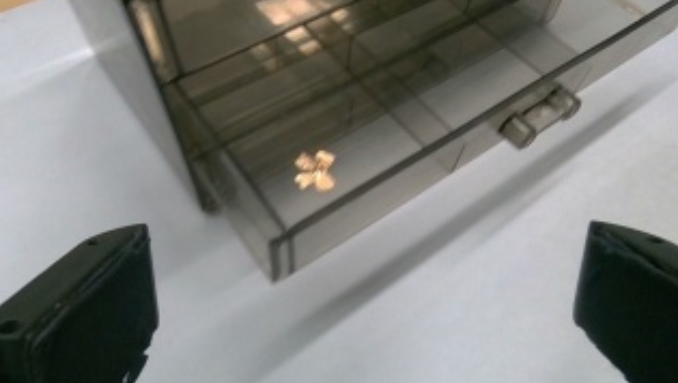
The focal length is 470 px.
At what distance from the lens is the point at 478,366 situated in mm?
173

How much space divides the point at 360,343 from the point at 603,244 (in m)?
0.110

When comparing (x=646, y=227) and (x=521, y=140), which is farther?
(x=646, y=227)

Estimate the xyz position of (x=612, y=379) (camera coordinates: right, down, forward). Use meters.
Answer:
(0.100, 0.069, 0.172)

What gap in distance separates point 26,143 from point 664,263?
0.841ft

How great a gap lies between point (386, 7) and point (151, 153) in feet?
0.416

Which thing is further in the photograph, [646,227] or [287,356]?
[646,227]

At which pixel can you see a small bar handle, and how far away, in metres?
(541, 117), 0.179 metres

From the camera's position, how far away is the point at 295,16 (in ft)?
0.535

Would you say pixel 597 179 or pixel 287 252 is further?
pixel 597 179

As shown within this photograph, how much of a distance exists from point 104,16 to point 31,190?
0.101 metres

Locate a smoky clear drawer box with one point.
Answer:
[216,31]

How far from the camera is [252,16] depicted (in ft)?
0.494

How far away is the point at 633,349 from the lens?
0.263 feet

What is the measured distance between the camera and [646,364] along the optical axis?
7.8cm

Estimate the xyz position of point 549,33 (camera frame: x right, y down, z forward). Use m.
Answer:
(0.125, -0.094, 0.288)

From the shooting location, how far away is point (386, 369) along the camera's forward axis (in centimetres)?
17.1

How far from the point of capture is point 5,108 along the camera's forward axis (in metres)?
0.236

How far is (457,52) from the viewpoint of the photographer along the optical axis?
25.0 centimetres
